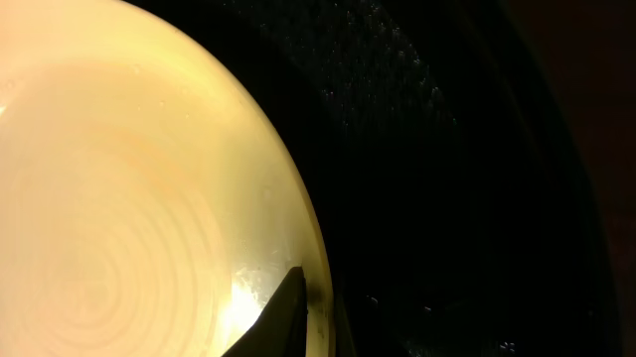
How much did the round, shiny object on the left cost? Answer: Can't tell from the photo.
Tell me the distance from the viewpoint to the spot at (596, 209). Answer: Approximately 0.087 meters
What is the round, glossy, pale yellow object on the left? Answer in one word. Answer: Plate
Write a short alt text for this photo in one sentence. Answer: A glossy pale yellow plate rests on a dark, rounded surface, with a dark gripper tip at its edge.
